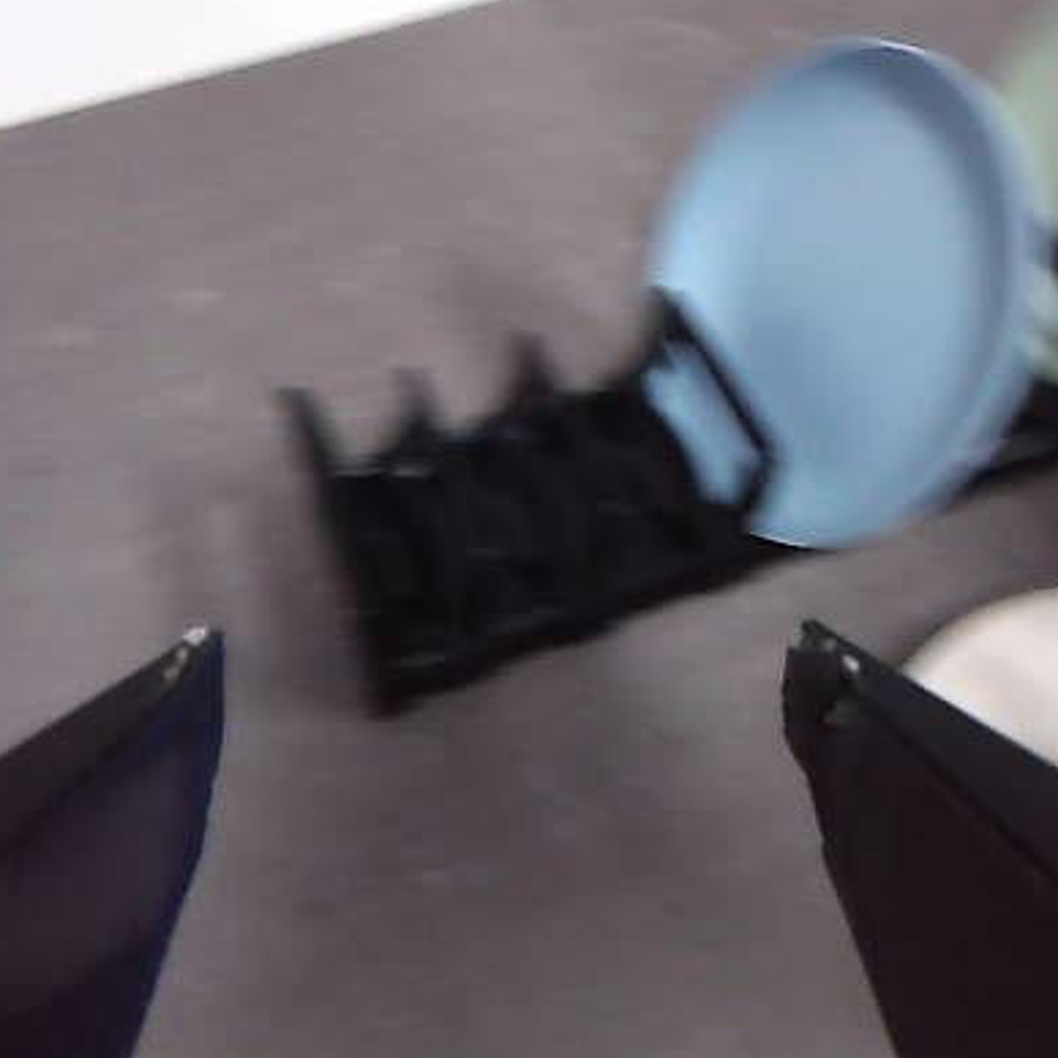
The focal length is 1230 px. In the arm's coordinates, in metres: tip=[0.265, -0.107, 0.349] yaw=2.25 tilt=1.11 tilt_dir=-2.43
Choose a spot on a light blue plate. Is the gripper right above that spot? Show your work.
Light blue plate: at (843, 295)
Going straight down, the gripper lands: below the picture
Error right in the picture ≈ 0.125 m
Error up in the picture ≈ 0.317 m
Picture right, in the arm's axes = (cos(yaw), sin(yaw)) = (cos(2.25), sin(2.25)) = (-0.628, 0.778)
Picture up, in the arm's axes = (-sin(yaw), cos(yaw)) = (-0.778, -0.628)
Move = error right * picture right + error up * picture up = 0.125 * (-0.628, 0.778) + 0.317 * (-0.778, -0.628) = (-0.325, -0.102) m
Target = tip + move = (0.265, -0.107) + (-0.325, -0.102) = (-0.060, -0.209) m
Length of the move = sqrt((-0.325)^2 + (-0.102)^2) = 0.341 m
Lined up (within 0.02 m)? 0.341 >= 0.02, so no
